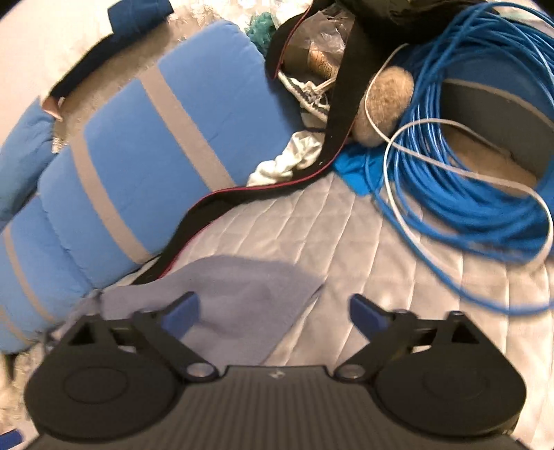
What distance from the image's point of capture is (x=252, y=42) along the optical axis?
38.8 cm

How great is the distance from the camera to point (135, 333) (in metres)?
0.07

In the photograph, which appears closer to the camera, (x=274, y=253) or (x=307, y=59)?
(x=274, y=253)

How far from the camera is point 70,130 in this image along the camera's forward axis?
1.484 ft

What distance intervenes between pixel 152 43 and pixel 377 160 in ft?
1.79

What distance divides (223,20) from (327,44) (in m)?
0.24

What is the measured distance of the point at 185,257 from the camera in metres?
0.39

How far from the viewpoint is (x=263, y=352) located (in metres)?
0.21

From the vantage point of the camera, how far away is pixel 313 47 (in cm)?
33.3

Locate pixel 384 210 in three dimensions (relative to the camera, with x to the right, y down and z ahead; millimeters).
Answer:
(120, -26, 267)

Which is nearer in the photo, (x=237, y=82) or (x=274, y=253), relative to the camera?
(x=274, y=253)

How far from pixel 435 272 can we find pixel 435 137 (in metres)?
0.17

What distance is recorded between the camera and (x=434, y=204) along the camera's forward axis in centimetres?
23.4

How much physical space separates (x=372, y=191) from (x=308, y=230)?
0.10 meters

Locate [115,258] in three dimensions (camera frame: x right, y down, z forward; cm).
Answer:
(-33.2, 5.0, 45.8)

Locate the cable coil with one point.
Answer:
(467,173)

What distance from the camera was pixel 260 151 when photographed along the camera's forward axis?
0.42m
